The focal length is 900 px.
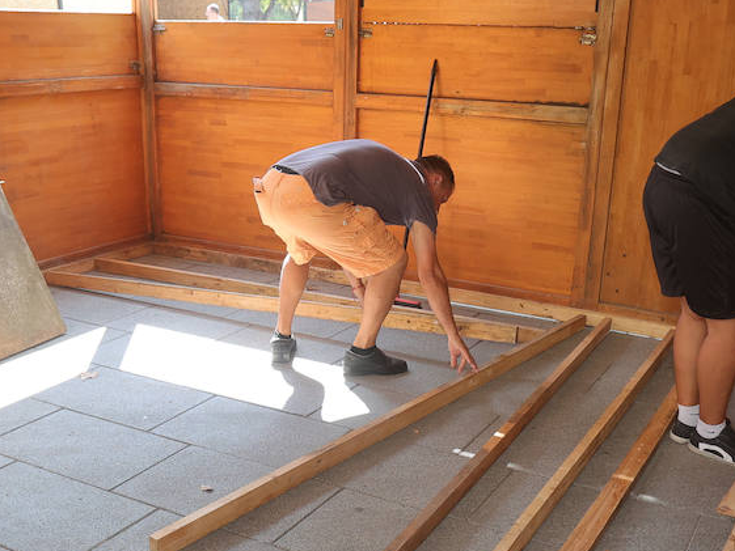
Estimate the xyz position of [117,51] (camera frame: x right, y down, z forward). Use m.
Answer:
(-1.70, -1.50, 6.01)

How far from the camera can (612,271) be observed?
16.5 feet

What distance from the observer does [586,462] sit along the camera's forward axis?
3.31 m

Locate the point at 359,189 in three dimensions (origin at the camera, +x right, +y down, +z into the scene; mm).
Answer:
(-43, -361, 3827)

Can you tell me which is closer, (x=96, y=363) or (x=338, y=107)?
(x=96, y=363)

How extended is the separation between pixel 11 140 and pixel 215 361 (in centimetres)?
215

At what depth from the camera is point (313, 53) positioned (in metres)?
5.60

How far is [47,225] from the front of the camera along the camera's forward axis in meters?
5.66

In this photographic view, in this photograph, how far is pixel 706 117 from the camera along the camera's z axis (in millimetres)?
3336

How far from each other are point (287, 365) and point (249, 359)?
0.66 feet

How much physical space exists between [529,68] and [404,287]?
4.66 feet

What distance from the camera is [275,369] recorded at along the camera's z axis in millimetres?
4210

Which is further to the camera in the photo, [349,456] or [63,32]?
[63,32]

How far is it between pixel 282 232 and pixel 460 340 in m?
0.96

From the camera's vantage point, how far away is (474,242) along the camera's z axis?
5.37m

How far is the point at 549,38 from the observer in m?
4.92

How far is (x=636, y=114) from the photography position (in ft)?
15.7

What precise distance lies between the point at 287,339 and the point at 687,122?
2283 mm

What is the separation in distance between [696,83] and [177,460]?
311cm

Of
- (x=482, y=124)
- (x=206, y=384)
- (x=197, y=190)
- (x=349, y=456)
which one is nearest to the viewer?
(x=349, y=456)

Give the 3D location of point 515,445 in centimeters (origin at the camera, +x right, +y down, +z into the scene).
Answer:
(56, 65, 347)

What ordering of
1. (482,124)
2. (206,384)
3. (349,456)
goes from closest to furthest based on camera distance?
(349,456)
(206,384)
(482,124)

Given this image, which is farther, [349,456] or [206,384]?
[206,384]
